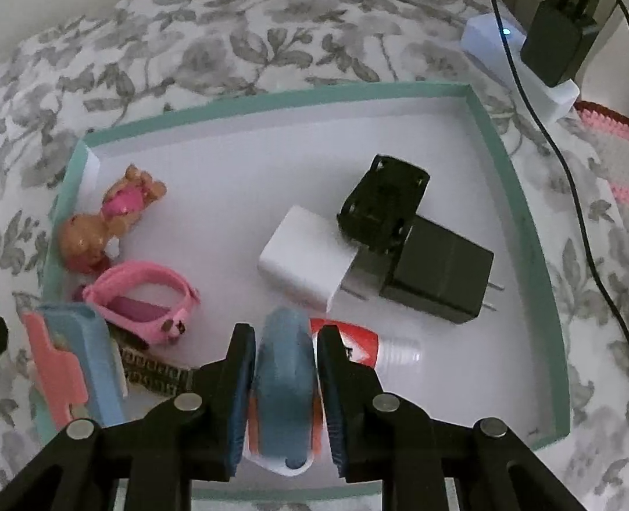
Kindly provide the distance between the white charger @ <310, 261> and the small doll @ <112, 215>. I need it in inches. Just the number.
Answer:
4.6
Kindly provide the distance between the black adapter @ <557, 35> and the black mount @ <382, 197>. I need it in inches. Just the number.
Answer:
7.8
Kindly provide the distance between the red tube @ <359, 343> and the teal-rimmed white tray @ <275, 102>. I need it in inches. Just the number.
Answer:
6.3
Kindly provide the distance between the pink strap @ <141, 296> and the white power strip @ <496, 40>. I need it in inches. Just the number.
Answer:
13.5
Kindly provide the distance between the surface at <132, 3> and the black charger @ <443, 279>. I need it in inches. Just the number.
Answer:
19.1
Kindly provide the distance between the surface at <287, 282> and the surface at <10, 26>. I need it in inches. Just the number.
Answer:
25.9
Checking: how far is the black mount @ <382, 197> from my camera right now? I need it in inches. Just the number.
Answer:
7.1
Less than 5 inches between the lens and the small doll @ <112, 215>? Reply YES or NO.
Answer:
NO
